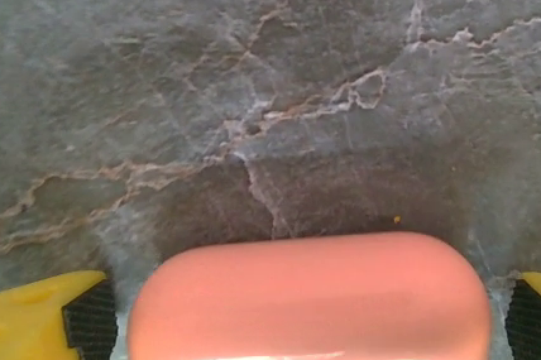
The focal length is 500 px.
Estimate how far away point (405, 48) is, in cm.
7.6
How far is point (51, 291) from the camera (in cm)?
8.0
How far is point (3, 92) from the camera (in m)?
0.08
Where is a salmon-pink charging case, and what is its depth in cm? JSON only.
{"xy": [345, 325], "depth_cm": 7.3}
